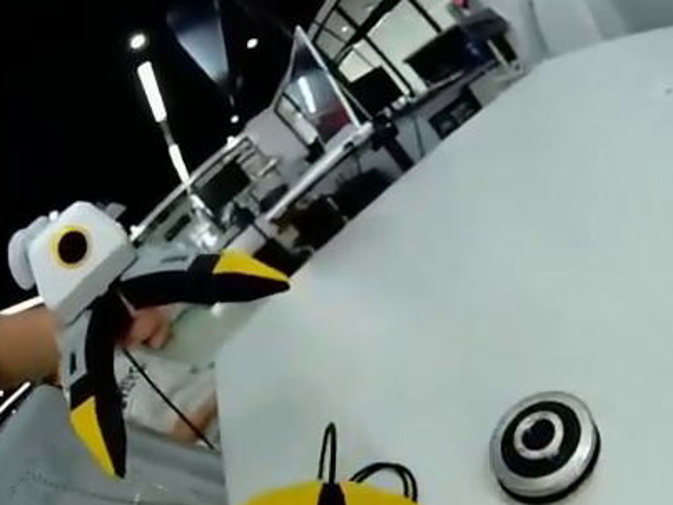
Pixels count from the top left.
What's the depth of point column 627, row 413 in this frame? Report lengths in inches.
roughly 4 inches
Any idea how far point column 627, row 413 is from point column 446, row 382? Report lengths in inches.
roughly 4 inches
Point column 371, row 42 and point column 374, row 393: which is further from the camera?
point column 371, row 42
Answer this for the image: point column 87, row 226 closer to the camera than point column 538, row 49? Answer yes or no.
yes
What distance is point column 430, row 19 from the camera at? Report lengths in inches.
roughly 100 inches
